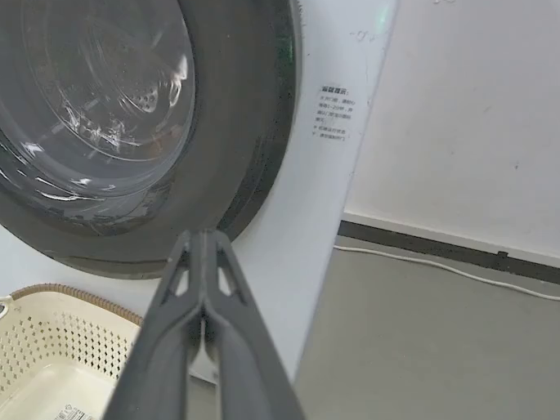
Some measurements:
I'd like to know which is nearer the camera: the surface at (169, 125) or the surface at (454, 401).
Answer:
The surface at (169, 125).
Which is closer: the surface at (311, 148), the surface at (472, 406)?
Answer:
The surface at (311, 148).
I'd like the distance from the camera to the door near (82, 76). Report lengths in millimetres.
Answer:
Roughly 432 millimetres.
